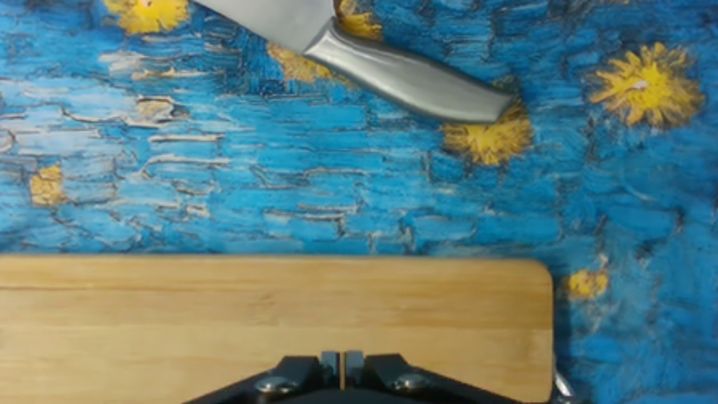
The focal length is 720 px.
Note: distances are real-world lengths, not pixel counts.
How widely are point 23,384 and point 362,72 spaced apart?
25.9 centimetres

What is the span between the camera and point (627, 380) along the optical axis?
428 mm

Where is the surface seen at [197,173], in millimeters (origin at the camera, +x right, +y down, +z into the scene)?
(-95, -17, 421)

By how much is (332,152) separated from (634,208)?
0.179 metres

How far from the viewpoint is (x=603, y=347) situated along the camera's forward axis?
0.427 metres

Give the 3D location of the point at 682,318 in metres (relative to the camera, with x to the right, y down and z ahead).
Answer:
(0.188, 0.067, 0.426)

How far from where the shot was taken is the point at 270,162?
1.372 ft

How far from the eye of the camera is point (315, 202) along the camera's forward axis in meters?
0.421

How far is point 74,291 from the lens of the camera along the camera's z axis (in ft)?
1.342

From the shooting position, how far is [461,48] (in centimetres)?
41.8

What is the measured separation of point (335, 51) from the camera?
1.327 feet

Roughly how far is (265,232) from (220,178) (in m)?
0.041

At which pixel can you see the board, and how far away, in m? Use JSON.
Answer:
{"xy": [259, 324], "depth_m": 0.410}

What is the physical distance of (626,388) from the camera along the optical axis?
1.405 ft

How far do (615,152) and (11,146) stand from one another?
35.0cm
